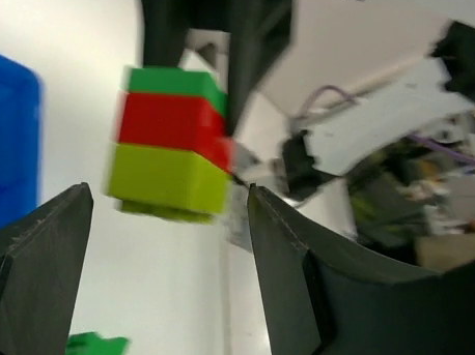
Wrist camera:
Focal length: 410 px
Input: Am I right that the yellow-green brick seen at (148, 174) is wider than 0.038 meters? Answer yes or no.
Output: no
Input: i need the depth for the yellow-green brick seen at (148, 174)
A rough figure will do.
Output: That's 0.14 meters.
